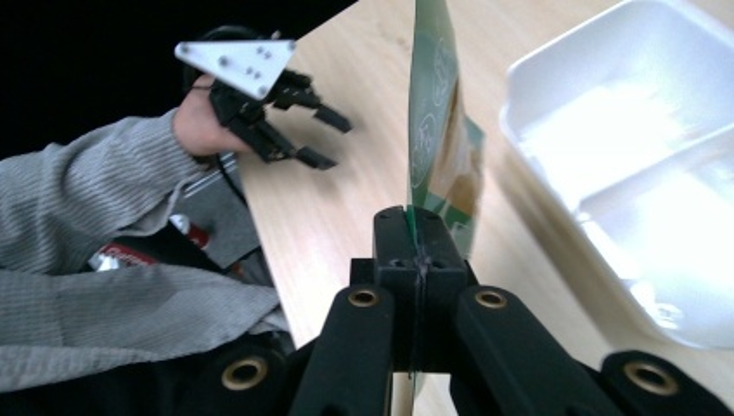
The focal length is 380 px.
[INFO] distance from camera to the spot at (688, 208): 29.7 cm
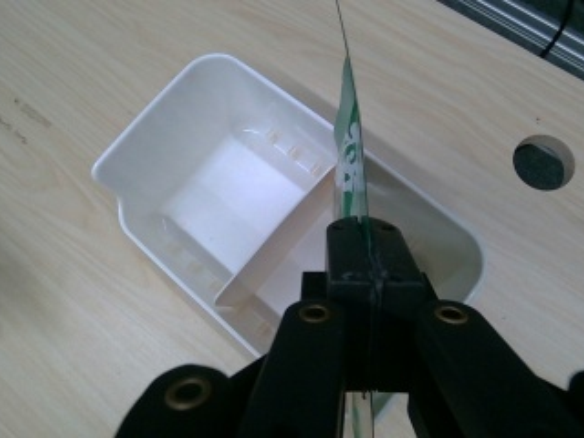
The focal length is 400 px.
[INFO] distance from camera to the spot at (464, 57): 34.1 cm
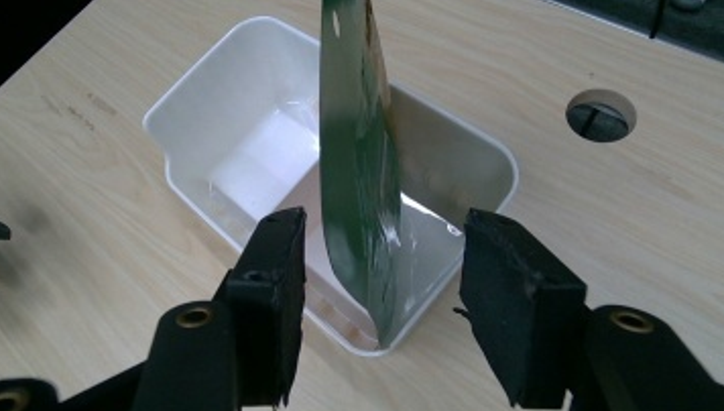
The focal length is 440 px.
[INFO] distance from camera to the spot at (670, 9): 112.4 cm
